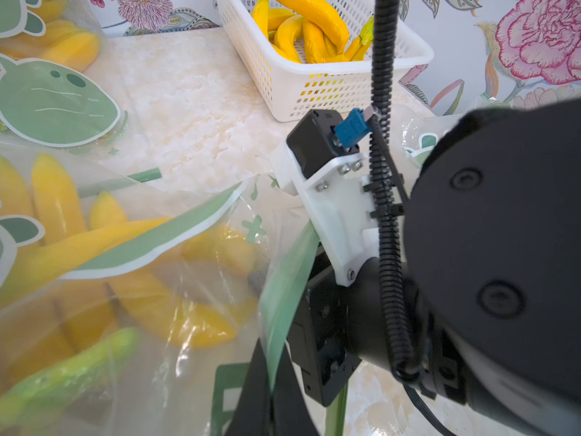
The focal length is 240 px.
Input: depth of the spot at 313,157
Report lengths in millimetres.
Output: 124 millimetres.
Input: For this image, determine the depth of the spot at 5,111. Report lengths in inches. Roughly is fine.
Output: I'd say 9 inches.
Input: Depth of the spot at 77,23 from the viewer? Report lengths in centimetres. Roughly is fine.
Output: I'd estimate 31 centimetres.
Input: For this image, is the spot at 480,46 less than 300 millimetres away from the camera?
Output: no
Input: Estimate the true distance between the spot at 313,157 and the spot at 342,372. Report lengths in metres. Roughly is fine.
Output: That's roughly 0.11 metres.
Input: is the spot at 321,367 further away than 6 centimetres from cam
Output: yes
